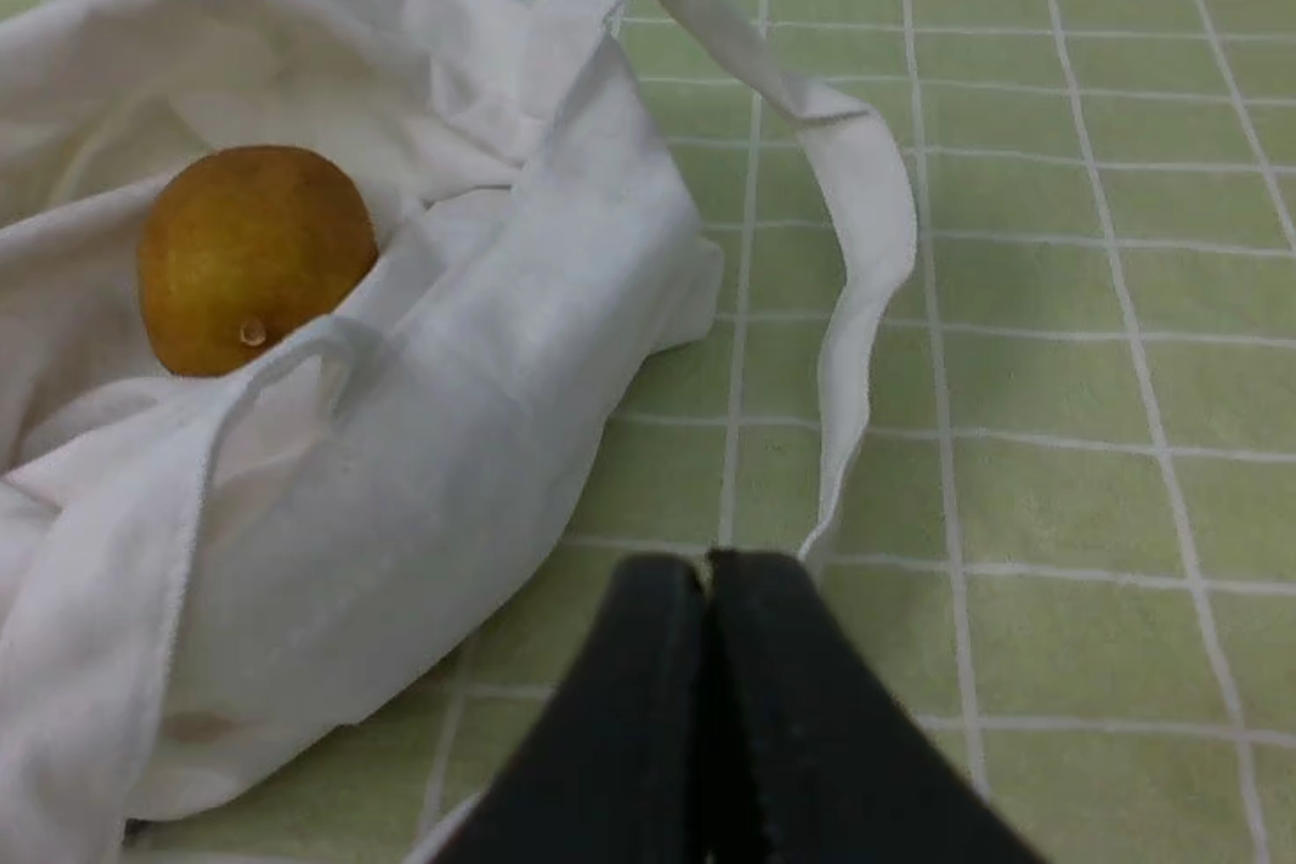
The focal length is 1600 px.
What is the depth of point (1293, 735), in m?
0.316
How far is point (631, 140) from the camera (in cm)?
34.1
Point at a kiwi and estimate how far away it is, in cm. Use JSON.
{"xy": [252, 255], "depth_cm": 33.0}
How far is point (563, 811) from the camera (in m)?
0.082
